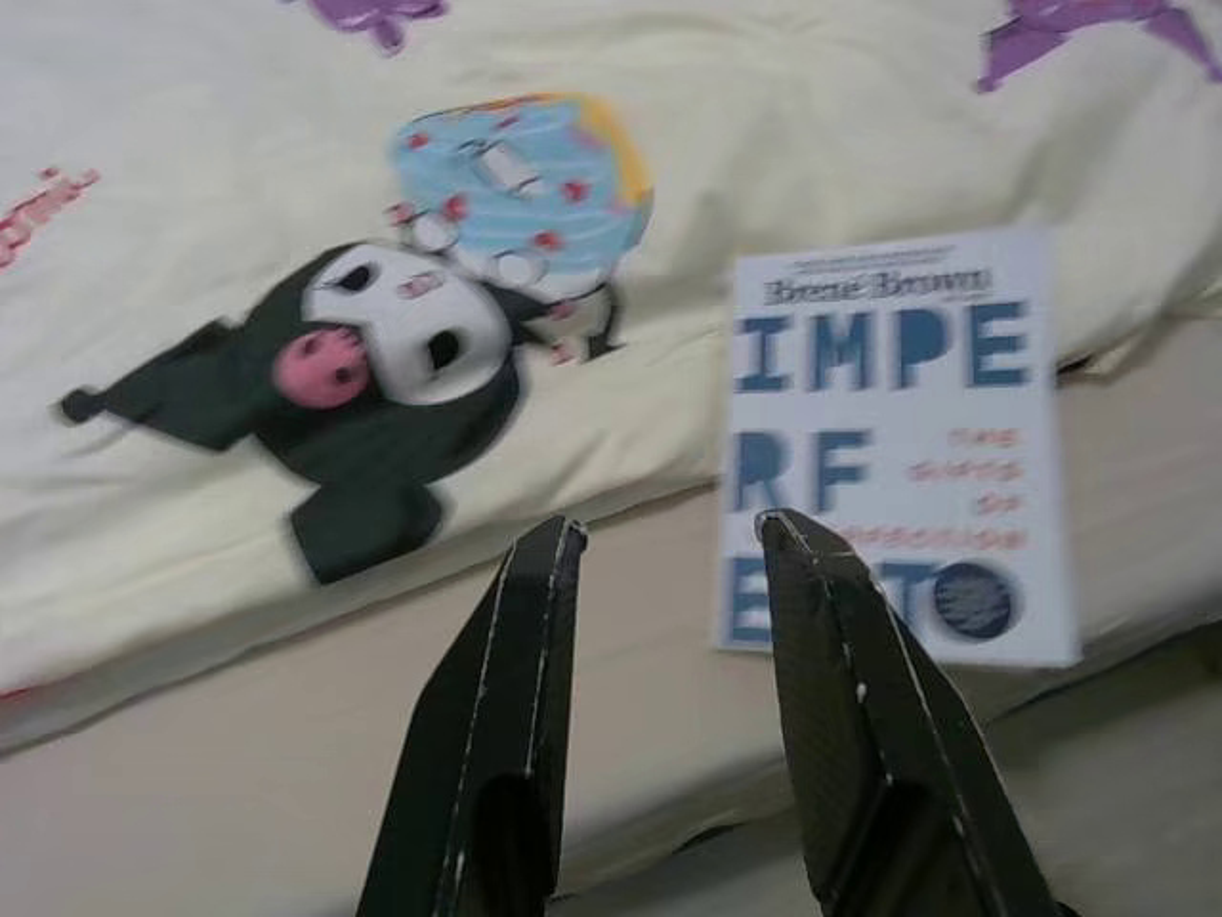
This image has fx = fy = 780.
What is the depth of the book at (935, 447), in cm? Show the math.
True size: about 14.1 cm
Endpoints: (730, 447), (1058, 447)
Size in pixels = 1058 - 730 = 328 px
Depth = focal length * true size / size in pixels = 780 * 14.1 / 328 = 33.5 cm
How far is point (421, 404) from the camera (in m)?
0.360
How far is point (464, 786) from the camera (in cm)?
6.5
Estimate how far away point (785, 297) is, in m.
0.384
